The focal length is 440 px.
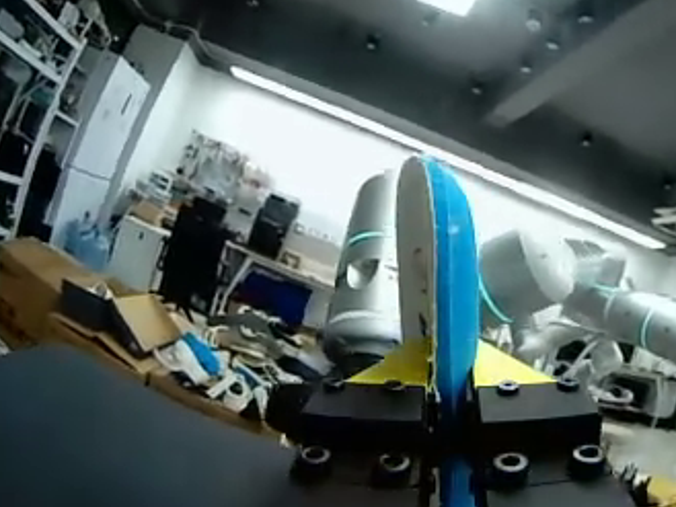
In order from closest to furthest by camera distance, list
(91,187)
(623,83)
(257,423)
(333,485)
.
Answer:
(333,485), (257,423), (623,83), (91,187)

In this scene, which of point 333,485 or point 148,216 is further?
point 148,216

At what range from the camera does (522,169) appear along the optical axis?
433.5cm

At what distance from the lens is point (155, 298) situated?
1.644m

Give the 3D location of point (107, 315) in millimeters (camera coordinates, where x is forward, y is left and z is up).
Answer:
(1312, 786, -230)

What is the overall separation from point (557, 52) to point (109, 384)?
11.110 feet

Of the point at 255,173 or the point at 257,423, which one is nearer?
the point at 257,423

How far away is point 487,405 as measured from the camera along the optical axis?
3.18 inches

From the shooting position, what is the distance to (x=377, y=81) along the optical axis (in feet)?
14.368

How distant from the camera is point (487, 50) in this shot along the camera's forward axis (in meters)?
3.502

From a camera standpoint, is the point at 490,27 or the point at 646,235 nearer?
the point at 490,27

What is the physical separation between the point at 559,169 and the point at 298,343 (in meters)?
3.940

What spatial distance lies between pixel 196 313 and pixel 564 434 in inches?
147.37

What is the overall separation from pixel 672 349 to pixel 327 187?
453.7 centimetres

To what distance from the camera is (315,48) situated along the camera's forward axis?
14.339 ft

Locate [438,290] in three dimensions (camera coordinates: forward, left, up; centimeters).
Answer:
(10.0, -2.3, -0.9)

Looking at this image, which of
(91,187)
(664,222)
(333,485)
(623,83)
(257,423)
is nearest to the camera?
(333,485)

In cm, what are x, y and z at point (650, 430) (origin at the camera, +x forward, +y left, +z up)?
(401.1, -356.8, -239.2)

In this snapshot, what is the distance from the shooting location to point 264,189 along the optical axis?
485.2 cm

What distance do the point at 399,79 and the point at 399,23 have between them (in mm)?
766

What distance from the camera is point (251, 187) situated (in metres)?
4.851

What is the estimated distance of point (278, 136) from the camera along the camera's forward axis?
16.023 ft

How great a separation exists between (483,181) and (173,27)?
13.541ft
